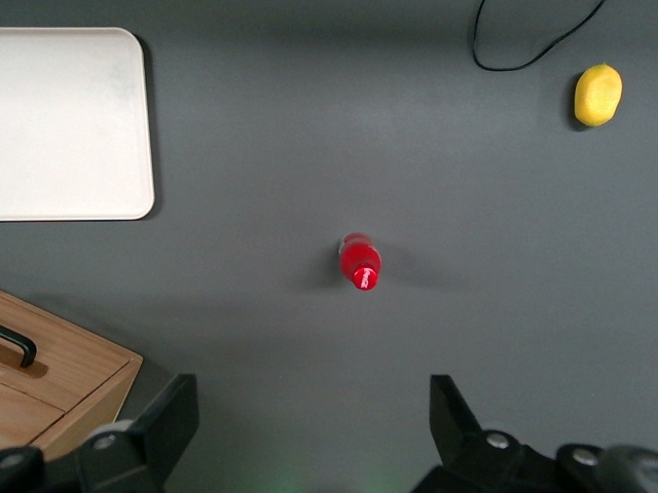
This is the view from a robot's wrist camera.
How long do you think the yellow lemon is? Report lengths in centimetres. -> about 8.3cm
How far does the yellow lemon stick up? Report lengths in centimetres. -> about 4.3cm
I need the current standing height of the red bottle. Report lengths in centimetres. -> about 17.1cm
